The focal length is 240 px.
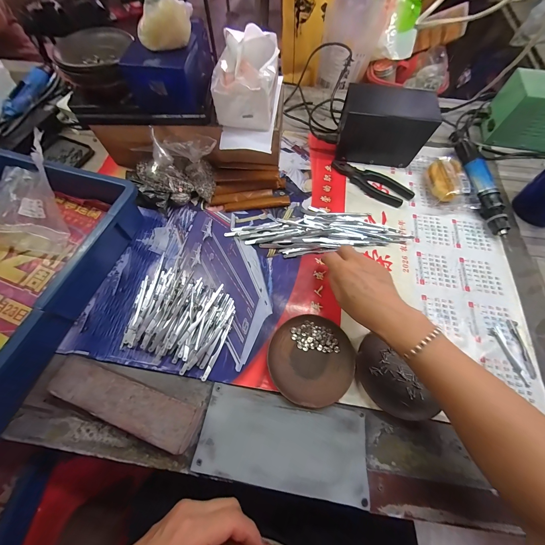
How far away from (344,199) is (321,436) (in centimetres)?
39.9

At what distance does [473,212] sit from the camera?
0.456m

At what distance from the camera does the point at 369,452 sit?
292mm

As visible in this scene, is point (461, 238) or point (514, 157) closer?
point (461, 238)

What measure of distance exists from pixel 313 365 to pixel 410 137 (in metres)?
0.459

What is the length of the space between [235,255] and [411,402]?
0.330 meters

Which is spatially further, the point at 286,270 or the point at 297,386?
the point at 286,270

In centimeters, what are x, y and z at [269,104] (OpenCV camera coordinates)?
(-0.5, -26.0, 36.9)

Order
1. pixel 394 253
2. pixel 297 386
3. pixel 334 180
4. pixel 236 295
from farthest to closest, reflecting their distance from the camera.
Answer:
1. pixel 334 180
2. pixel 394 253
3. pixel 236 295
4. pixel 297 386

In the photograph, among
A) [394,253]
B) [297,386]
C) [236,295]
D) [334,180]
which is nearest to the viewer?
[297,386]

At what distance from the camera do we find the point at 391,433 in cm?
30.2

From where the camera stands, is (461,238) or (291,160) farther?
(291,160)

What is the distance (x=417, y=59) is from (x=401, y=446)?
88.0 centimetres

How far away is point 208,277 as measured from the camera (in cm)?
39.3

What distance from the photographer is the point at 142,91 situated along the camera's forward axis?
0.364m

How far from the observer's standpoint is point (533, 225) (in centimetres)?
45.8

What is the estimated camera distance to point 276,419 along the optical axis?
0.303m

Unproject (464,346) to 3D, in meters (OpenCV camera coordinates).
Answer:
(0.279, 0.107, 0.348)

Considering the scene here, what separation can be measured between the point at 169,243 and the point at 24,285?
22.8cm

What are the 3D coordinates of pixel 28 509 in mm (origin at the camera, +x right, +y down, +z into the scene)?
(-395, 383, 387)

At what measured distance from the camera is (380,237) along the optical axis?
0.428 meters

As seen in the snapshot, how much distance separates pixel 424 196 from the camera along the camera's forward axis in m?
0.479

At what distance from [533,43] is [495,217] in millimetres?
812
